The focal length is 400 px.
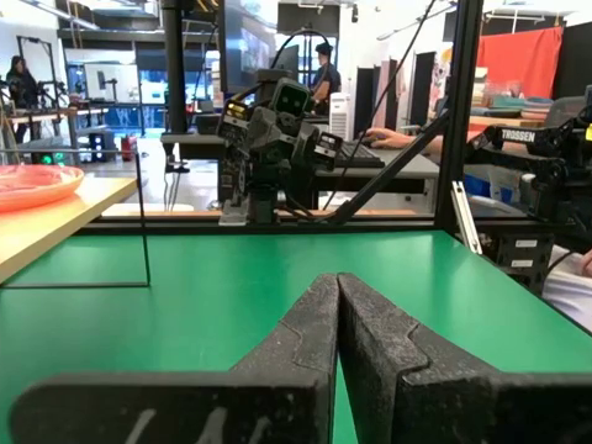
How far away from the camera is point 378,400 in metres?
0.067

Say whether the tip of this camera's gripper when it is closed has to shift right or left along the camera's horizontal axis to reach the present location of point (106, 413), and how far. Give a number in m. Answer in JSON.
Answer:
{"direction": "left", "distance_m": 0.028}

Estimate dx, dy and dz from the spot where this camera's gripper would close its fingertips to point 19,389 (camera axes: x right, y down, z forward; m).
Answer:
(-0.253, 0.126, 0.237)

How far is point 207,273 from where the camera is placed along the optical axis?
0.581m

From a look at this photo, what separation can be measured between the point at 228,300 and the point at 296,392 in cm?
48.5

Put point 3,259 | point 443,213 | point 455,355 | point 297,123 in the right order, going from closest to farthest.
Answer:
point 455,355
point 3,259
point 297,123
point 443,213

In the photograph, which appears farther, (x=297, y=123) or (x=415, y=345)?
(x=297, y=123)

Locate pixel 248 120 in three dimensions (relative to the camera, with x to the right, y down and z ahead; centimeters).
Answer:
(-7.0, -14.9, 59.0)

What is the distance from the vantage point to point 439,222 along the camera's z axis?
30.65 inches

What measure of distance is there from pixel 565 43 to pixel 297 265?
12.913 ft

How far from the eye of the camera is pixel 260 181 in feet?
2.434

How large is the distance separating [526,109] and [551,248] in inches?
74.34

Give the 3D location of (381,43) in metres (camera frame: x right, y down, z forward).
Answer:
(1.114, -2.313, 5.175)

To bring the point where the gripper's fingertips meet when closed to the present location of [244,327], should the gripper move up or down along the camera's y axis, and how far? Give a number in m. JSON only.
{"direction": "down", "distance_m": 0.098}

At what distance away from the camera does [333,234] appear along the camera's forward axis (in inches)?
29.26

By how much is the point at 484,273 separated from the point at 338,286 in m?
0.566

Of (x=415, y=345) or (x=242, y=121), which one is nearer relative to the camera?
(x=415, y=345)

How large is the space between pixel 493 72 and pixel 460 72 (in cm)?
328.5

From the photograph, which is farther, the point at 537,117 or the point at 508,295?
the point at 537,117

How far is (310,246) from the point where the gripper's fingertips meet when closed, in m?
0.583

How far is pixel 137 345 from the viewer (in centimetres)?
40.9

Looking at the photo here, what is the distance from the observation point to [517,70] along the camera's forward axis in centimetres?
343.3

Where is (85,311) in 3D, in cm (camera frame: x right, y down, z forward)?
(-24.9, 10.6, 47.2)

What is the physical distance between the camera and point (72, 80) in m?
4.786

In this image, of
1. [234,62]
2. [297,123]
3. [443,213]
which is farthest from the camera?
[234,62]

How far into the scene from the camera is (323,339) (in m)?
0.067

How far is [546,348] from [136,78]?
530.1 cm
